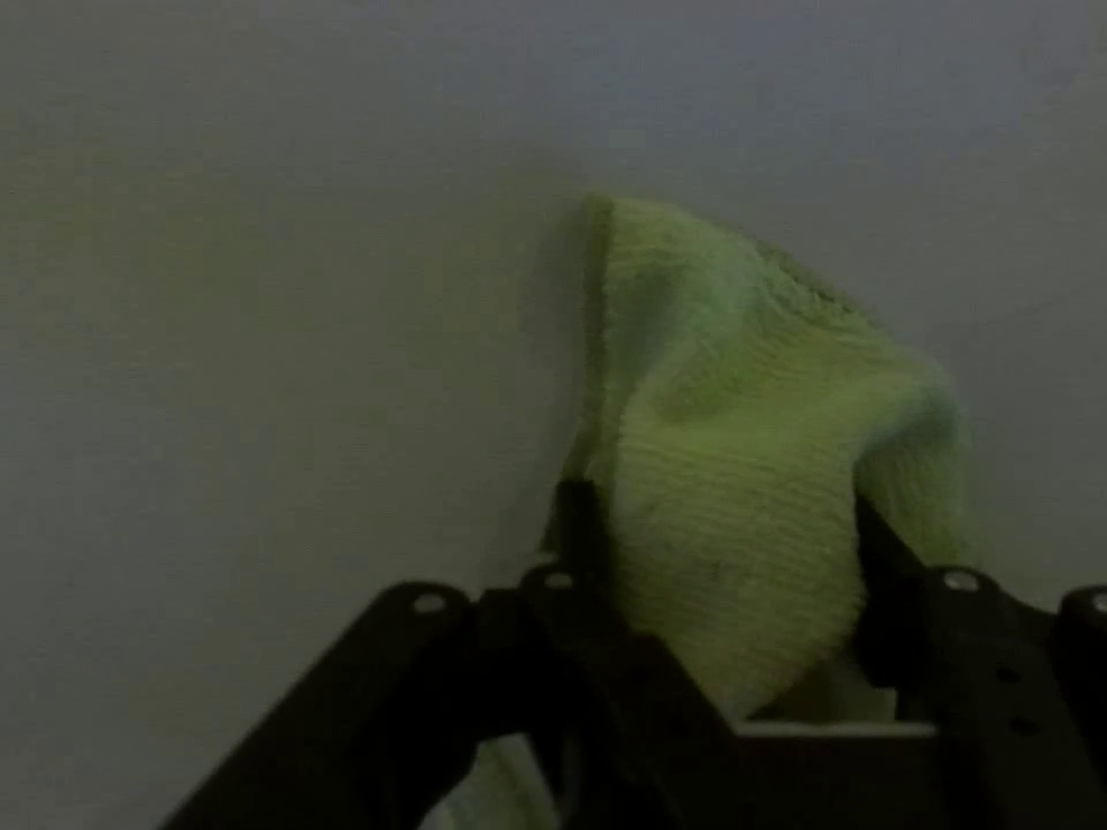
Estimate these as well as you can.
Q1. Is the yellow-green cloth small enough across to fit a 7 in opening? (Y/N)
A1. Y

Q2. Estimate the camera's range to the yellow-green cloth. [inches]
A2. around 5.7 in

